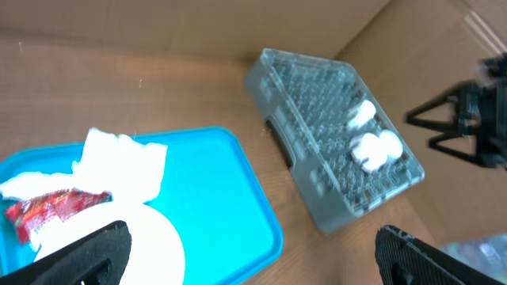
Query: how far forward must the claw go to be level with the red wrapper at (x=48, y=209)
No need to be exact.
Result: 0.19 m
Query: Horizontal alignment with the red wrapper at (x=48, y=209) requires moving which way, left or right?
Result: left
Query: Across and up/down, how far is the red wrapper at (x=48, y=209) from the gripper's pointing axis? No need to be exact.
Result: left: 0.27 m; down: 0.15 m
